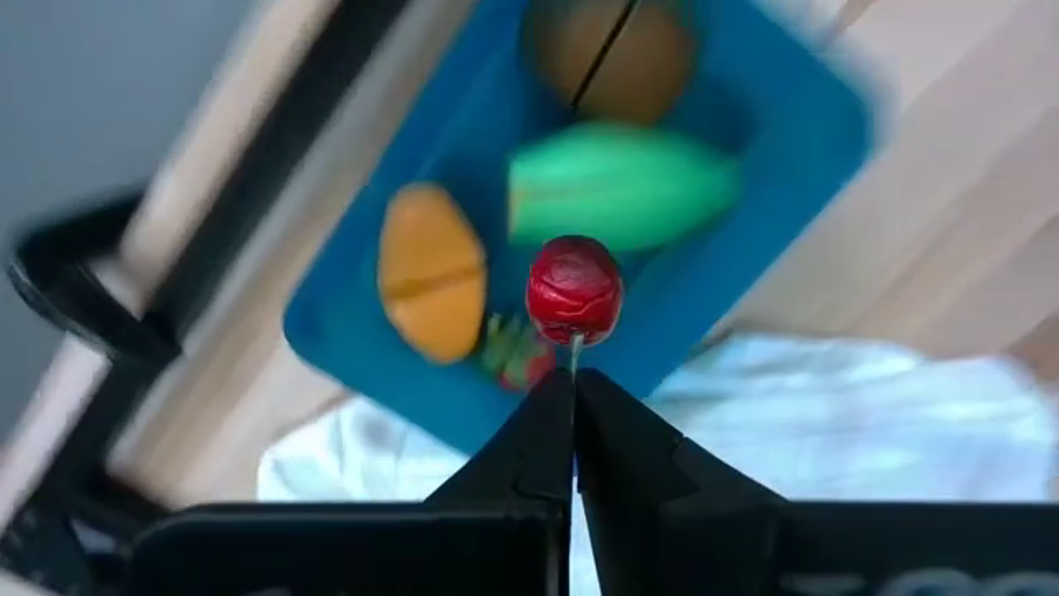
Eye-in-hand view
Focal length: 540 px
Of the orange carrot and the brown kiwi, the camera is farther from the orange carrot.
Of the red strawberry and the small red cherry, the camera is closer to the small red cherry.
The width across the orange carrot works out to 45 millimetres.
